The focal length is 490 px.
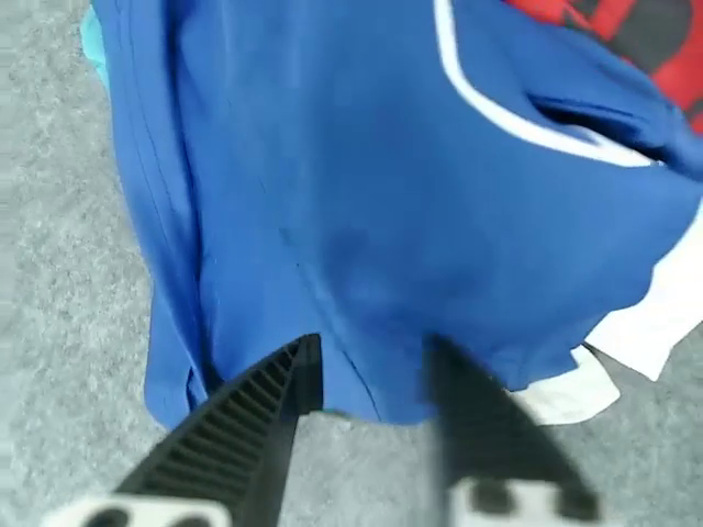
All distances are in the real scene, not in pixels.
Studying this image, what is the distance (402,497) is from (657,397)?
136 mm

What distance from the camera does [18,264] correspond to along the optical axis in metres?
0.265

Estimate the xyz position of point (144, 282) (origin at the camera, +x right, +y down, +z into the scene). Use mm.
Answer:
(-107, 9, 260)

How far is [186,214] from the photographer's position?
218 millimetres

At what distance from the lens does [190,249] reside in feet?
0.731

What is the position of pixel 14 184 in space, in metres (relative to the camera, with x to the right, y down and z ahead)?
(-0.176, -0.042, 0.261)

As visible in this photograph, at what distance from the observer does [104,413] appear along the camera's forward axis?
270 millimetres

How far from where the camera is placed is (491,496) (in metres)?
0.076

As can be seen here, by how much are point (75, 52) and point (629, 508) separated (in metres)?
0.362

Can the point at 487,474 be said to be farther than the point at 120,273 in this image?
No

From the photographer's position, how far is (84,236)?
10.24 inches

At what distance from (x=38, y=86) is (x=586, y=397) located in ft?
1.039

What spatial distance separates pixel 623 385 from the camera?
243 millimetres

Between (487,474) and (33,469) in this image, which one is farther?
(33,469)

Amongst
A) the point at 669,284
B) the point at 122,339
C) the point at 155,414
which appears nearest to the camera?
the point at 669,284

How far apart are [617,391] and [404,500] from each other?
12.1 cm

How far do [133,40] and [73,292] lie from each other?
136 millimetres

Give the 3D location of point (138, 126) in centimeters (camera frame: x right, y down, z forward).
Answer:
(-9.0, -5.9, 21.2)

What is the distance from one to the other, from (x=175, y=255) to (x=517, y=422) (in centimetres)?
16.9

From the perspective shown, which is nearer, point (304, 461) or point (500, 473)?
point (500, 473)

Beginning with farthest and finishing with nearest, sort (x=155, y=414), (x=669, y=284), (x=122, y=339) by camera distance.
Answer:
(x=122, y=339), (x=155, y=414), (x=669, y=284)

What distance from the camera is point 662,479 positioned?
0.811ft

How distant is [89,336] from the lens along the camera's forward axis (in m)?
0.266
